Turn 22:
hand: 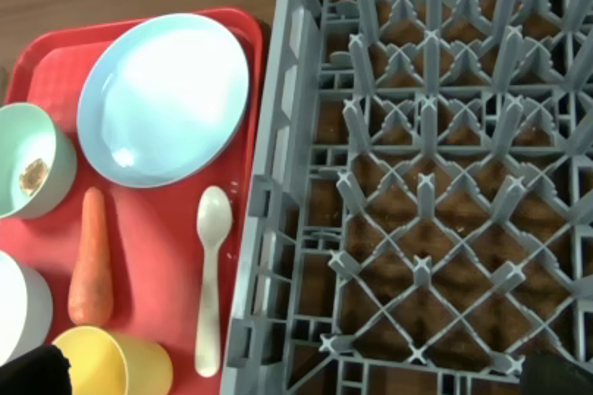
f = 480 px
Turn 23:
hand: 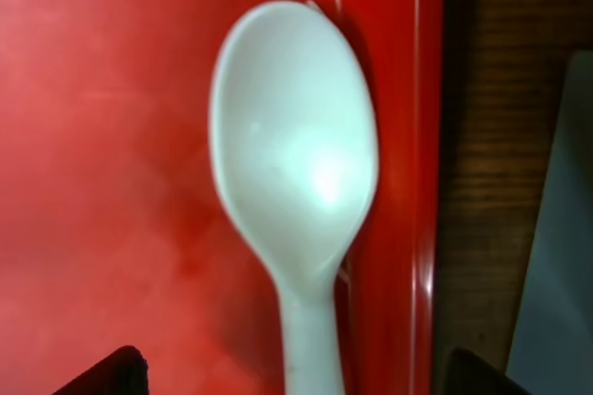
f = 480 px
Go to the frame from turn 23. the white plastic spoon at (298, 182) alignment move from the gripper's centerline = Right 0.1cm / up 3.4cm.
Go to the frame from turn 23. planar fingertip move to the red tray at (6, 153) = Left 6.1cm / up 3.7cm.
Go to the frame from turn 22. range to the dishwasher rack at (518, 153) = 36.6cm.
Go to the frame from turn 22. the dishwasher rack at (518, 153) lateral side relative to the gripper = Right.
